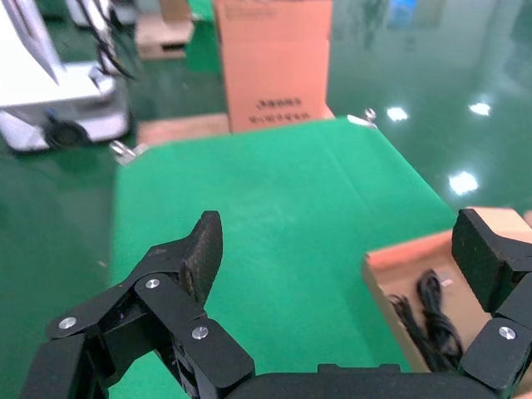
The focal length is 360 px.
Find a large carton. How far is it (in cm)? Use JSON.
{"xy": [273, 62], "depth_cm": 141.6}
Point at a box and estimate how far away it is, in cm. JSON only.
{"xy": [411, 249], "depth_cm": 57.7}
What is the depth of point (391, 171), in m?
0.789
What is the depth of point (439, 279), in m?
0.545
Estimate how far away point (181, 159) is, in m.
0.789
